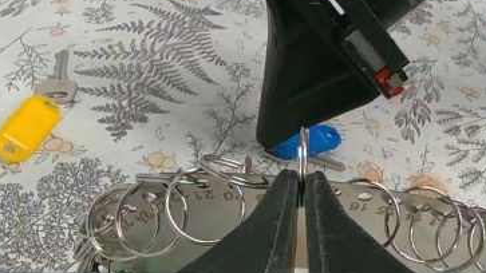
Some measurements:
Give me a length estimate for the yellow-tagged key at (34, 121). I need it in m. 0.04m
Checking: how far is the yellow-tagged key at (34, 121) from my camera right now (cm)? 30cm
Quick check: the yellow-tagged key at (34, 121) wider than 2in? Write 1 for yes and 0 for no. 0
